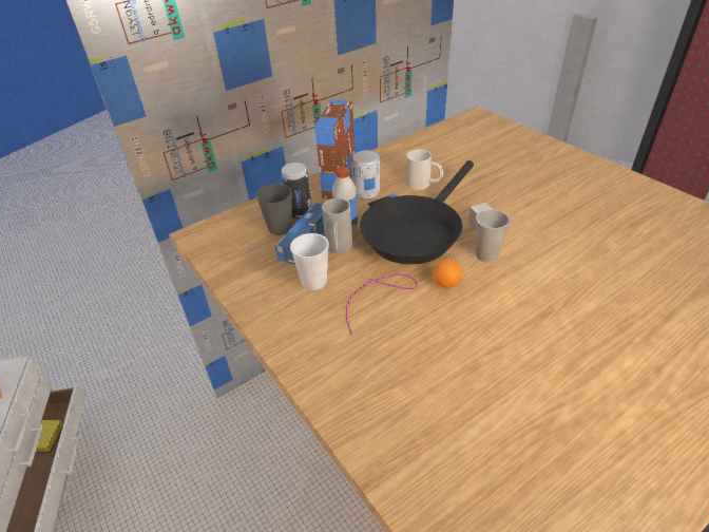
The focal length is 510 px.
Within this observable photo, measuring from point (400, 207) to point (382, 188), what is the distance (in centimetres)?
13.3

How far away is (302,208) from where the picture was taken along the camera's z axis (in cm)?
130.6

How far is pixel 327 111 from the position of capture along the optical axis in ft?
4.312

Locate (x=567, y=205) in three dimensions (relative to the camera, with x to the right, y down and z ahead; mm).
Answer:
(534, -153, 1321)

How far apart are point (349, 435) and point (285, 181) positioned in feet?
2.147

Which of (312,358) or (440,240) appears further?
(440,240)

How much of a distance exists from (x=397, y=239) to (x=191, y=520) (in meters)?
1.177

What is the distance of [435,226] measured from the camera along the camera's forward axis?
4.181 feet

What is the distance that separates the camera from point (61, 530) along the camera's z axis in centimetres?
164.4

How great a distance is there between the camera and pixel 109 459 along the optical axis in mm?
1827

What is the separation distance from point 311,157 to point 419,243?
0.606 metres

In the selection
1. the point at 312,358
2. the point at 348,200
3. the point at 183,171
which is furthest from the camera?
the point at 183,171

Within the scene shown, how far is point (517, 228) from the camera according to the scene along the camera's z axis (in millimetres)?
1260

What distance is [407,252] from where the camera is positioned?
1204 millimetres

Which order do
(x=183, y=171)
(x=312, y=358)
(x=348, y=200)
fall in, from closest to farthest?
(x=312, y=358)
(x=348, y=200)
(x=183, y=171)

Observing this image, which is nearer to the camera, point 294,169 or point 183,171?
point 294,169

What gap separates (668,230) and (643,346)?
39.2 cm

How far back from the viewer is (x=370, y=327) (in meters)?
1.039

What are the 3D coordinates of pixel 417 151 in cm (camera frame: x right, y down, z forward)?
(16.9, -31.0, 139.9)

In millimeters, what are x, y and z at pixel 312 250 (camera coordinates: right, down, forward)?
(-93, -34, 1132)

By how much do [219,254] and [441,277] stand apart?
0.534 metres

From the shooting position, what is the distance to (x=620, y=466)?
31.81 inches
